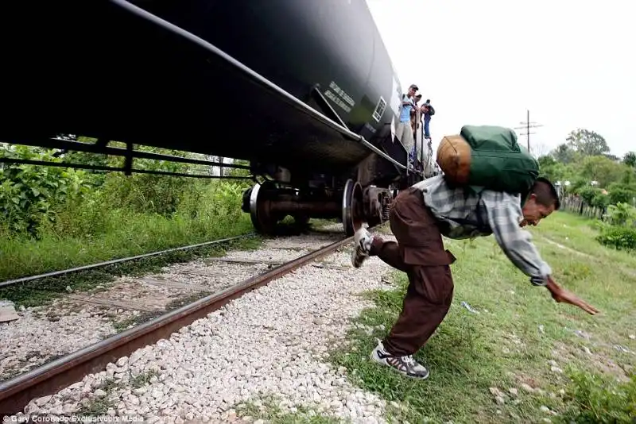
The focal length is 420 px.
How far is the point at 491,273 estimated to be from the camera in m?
5.25

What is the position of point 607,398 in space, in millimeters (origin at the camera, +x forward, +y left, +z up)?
(1879, -1290, -830)

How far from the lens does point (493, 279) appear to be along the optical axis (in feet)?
16.3

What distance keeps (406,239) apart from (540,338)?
1582 mm

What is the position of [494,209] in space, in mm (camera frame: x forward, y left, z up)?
(2004, -840, 13)

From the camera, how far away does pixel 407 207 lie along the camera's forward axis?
2.28m

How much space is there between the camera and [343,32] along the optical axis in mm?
3480

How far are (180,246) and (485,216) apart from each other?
419 centimetres

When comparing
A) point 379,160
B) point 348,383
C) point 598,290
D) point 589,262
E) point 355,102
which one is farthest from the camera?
point 589,262

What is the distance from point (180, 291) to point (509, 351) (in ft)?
8.13

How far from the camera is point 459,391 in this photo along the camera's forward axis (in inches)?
81.5

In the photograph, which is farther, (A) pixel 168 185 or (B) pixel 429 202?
(A) pixel 168 185

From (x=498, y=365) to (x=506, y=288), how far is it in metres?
2.50

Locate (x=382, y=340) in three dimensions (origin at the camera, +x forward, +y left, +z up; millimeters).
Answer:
(2379, -365, -724)

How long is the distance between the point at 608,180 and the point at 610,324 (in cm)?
4709

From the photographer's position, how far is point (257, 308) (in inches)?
119

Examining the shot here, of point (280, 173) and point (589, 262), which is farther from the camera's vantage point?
point (589, 262)

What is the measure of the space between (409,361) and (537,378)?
30.6 inches

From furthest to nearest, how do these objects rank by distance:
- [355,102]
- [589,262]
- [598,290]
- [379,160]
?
[589,262] → [379,160] → [598,290] → [355,102]

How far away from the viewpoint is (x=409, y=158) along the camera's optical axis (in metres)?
8.20

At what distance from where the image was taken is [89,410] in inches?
66.6

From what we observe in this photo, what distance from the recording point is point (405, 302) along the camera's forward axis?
87.5 inches

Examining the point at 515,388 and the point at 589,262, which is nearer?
the point at 515,388
